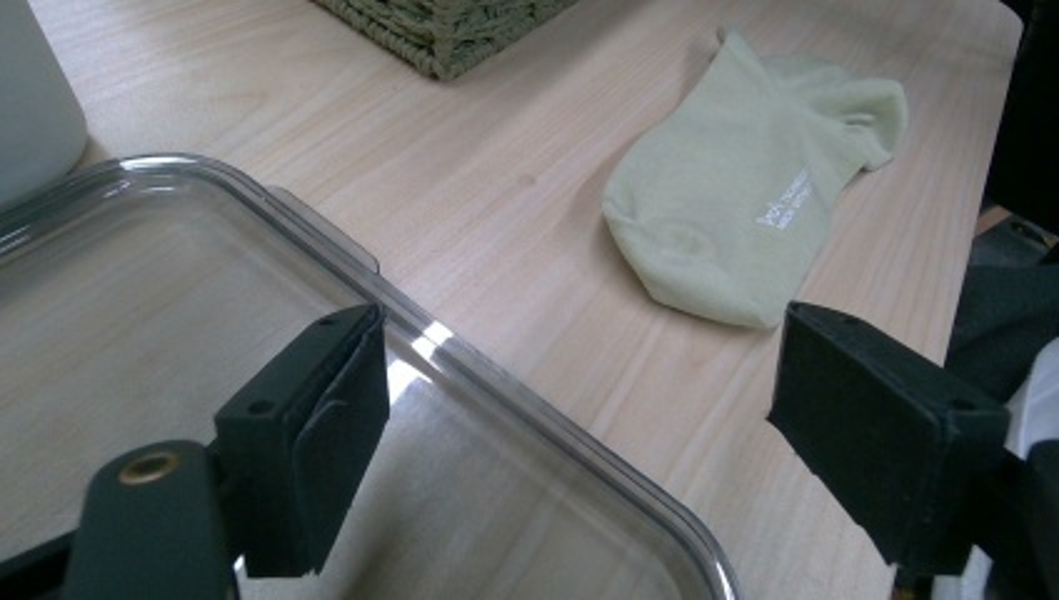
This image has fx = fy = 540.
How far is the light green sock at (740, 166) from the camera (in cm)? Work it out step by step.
Real size: about 7.6 cm
Opposite edges: (668, 117), (829, 226)
Size in pixels = sqrt((829 - 668)^2 + (226 - 117)^2) = 194 px
Depth = focal length * real size / size in pixels = 540 * 7.6 / 194 = 21.2 cm
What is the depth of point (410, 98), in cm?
19.6
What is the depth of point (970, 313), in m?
0.269
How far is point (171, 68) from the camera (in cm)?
17.9
